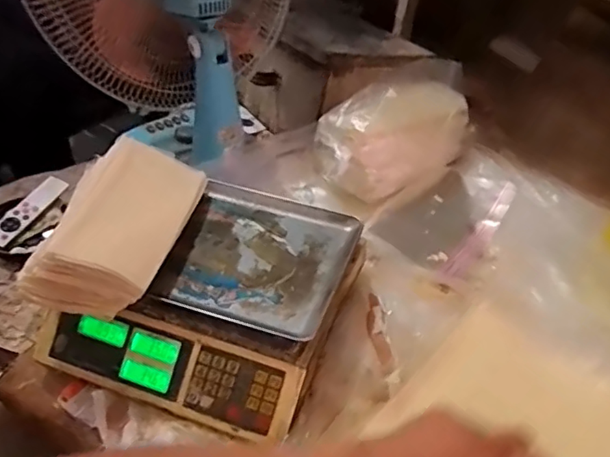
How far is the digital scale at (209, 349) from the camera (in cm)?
71.3
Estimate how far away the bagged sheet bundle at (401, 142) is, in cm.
96.4
